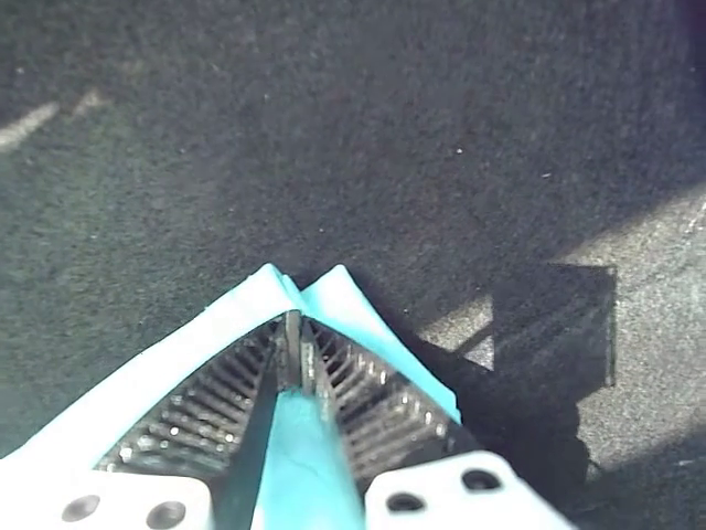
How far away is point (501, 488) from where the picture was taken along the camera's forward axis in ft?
0.249

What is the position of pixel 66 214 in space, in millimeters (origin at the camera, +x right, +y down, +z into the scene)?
(-70, -11, 129)

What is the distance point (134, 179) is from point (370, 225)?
0.061 metres

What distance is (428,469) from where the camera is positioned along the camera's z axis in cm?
7.9

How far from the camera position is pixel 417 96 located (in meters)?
0.126

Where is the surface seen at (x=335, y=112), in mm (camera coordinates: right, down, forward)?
(-1, -37, 126)

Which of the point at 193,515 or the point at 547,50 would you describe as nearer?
the point at 193,515

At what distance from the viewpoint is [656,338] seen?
0.446 ft

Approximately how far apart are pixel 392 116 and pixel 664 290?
86 millimetres

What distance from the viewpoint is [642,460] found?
141 mm

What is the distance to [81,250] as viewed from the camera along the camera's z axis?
130 millimetres

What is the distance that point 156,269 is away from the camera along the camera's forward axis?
0.131 metres

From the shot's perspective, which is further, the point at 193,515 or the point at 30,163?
the point at 30,163

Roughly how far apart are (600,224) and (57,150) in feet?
0.458

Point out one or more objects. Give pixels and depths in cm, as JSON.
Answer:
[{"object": "teal shirt", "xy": [292, 464], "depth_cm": 12.6}]

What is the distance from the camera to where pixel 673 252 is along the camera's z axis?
0.132 meters
